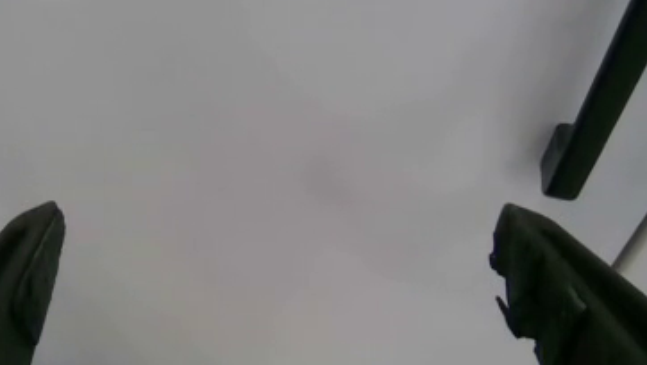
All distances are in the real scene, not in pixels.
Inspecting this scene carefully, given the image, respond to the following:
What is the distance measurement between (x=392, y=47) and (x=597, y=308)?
15.1cm

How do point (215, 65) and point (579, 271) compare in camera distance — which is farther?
point (215, 65)

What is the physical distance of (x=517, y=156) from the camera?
0.782 ft

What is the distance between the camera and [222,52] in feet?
0.802

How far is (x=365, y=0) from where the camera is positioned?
0.220 m

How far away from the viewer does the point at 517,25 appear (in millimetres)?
212

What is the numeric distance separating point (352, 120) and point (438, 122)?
0.034 metres

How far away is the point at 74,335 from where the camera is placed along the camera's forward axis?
435 mm

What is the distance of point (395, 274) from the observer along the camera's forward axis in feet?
0.965

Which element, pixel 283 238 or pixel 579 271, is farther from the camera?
pixel 283 238

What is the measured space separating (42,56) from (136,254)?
0.428ft

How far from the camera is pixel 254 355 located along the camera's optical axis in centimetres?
37.3

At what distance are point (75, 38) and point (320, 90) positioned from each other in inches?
4.51

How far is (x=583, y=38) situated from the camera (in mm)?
207

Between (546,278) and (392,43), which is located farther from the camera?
(392,43)

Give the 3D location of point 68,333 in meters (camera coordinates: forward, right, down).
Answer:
(0.438, -0.204, 0.121)

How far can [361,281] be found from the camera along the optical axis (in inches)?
11.95

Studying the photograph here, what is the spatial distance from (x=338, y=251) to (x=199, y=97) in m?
0.102

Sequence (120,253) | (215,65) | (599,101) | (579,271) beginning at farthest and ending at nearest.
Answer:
(120,253)
(215,65)
(599,101)
(579,271)

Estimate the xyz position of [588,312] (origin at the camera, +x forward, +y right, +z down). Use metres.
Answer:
(0.095, 0.041, 0.020)

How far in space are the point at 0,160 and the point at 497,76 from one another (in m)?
0.272

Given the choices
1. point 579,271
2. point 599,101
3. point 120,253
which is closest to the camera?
point 579,271

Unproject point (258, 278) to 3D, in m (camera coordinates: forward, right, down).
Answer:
(0.326, -0.038, 0.054)
